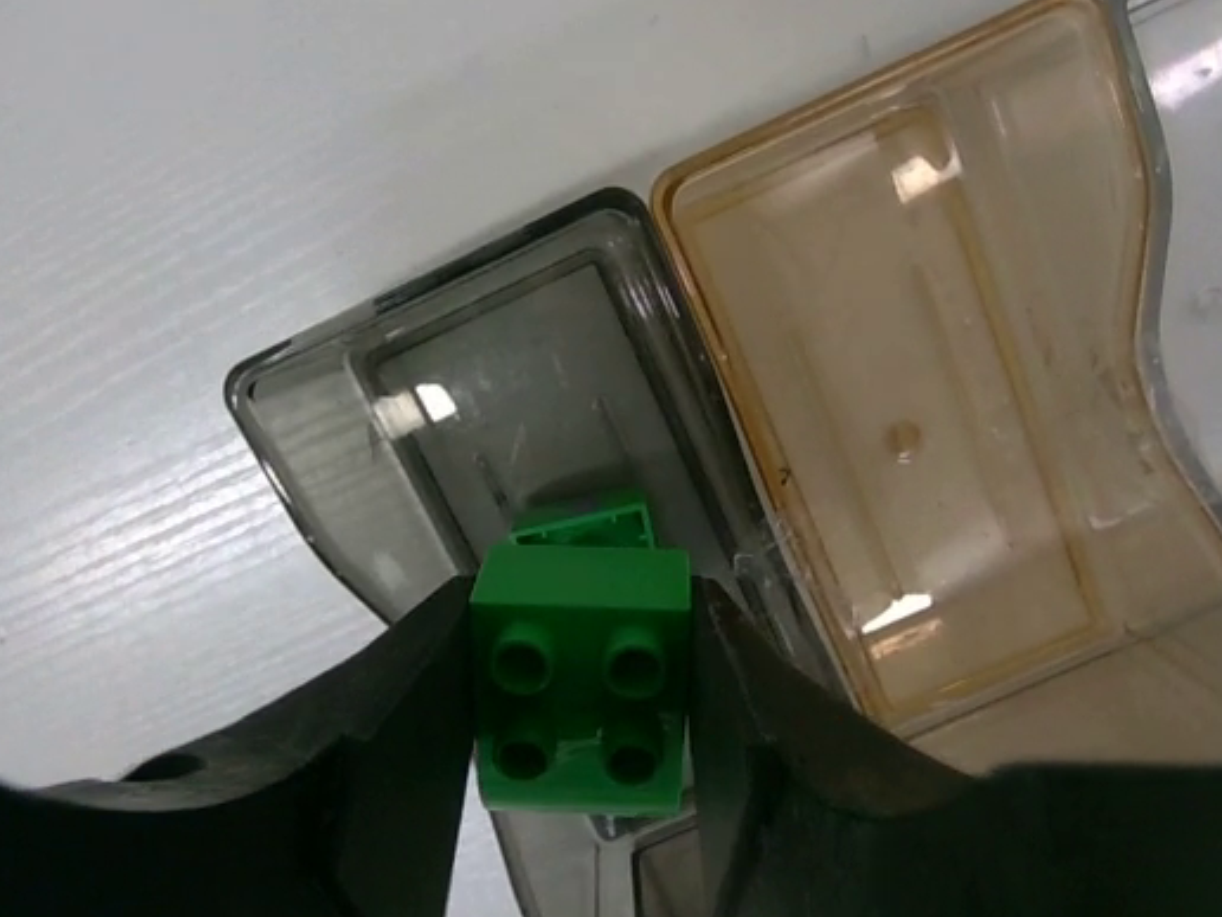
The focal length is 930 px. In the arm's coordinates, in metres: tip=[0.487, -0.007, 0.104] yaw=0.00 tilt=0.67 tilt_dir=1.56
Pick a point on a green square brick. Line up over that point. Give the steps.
Green square brick: at (581, 678)
Where the gripper would land: (581, 601)
Error right in the picture: about 0.001 m
Error up in the picture: about -0.007 m
Picture right, in the arm's axes = (cos(yaw), sin(yaw)) = (cos(0.00), sin(0.00)) = (1.000, 0.000)
Picture up, in the arm's axes = (-sin(yaw), cos(yaw)) = (0.000, 1.000)
Move = error right * picture right + error up * picture up = 0.001 * (1.000, 0.000) + (-0.007) * (0.000, 1.000) = (0.001, -0.007) m
Target = tip + move = (0.487, -0.007) + (0.001, -0.007) = (0.488, -0.014) m
Distance to move = sqrt(0.001^2 + (-0.007)^2) = 0.007 m
Lined up already (within 0.02 m)? 0.007 < 0.02, so yes
